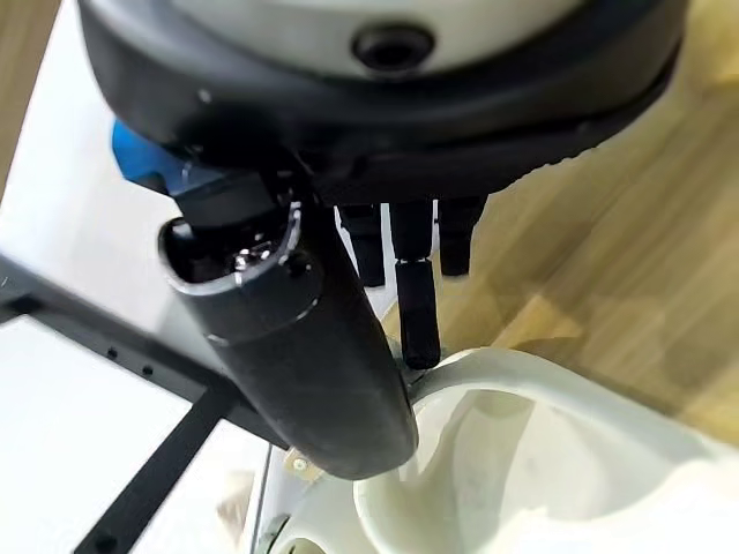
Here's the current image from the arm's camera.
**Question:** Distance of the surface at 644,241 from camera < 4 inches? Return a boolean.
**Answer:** false

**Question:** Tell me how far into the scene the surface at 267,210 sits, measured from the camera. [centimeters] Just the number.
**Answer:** 5.3

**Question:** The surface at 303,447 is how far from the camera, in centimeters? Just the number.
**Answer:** 8.0

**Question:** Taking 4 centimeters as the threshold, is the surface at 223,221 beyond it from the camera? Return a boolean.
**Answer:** true

